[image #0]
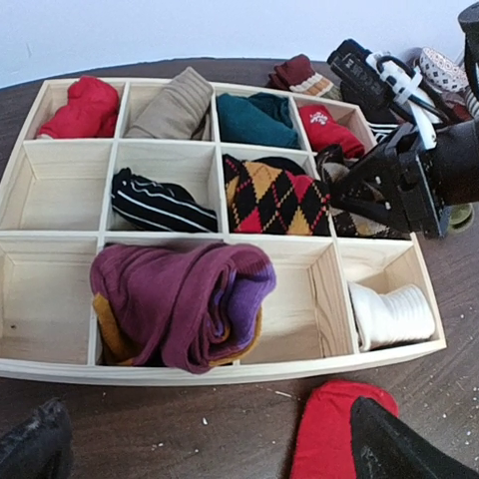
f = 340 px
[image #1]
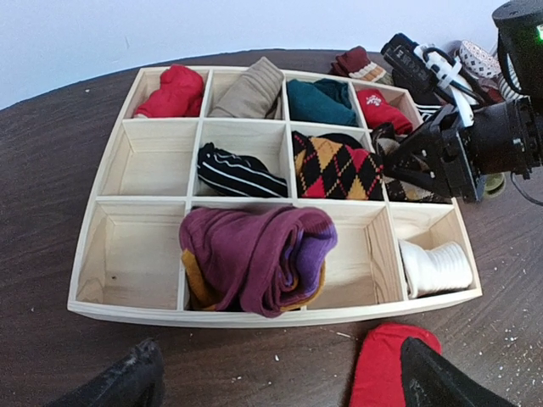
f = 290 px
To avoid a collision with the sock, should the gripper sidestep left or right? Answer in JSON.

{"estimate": "left"}

